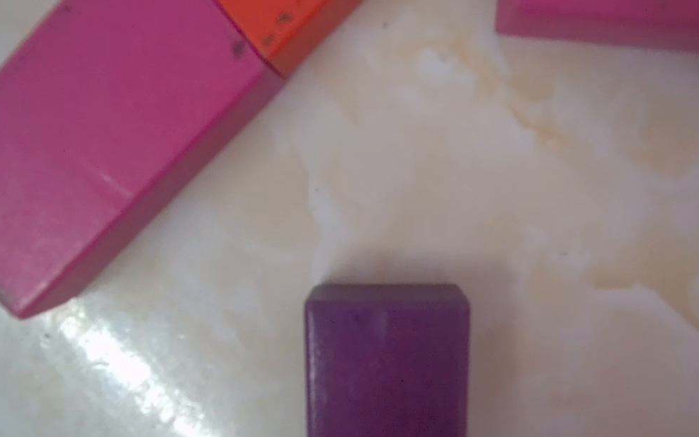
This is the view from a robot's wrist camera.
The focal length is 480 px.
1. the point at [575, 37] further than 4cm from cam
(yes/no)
yes
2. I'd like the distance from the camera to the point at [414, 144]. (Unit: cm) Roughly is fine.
9cm
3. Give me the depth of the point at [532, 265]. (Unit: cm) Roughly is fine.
9cm
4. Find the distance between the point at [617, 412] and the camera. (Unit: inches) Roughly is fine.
4in
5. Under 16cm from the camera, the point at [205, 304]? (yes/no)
yes
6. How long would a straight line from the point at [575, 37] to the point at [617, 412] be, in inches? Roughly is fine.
3in
